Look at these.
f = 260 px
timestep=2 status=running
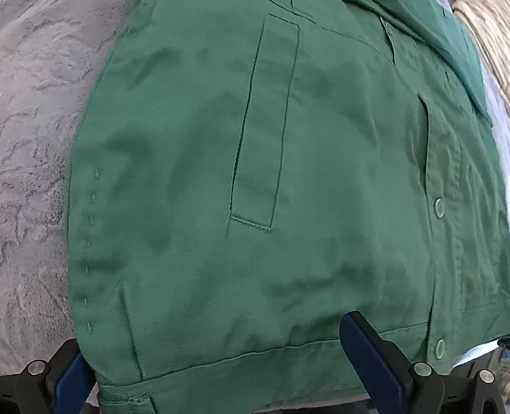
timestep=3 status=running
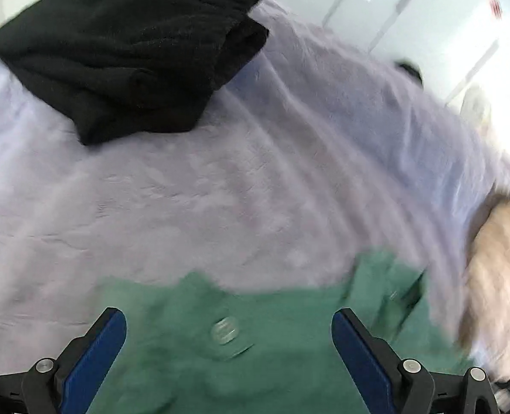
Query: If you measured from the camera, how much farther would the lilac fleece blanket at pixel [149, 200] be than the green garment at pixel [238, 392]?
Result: Approximately 70 mm
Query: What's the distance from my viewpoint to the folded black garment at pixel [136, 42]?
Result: Approximately 214 mm
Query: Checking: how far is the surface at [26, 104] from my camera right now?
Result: Approximately 201 mm
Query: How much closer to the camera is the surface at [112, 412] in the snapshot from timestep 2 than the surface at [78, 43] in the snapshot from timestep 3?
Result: 144 mm
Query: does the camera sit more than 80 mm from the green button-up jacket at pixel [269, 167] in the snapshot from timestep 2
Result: Yep
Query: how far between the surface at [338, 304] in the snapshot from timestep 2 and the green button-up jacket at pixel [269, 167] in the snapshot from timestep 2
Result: Approximately 74 mm
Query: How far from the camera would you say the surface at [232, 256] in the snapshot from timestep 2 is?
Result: Approximately 100 mm
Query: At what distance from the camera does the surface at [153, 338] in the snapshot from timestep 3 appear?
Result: Approximately 134 mm
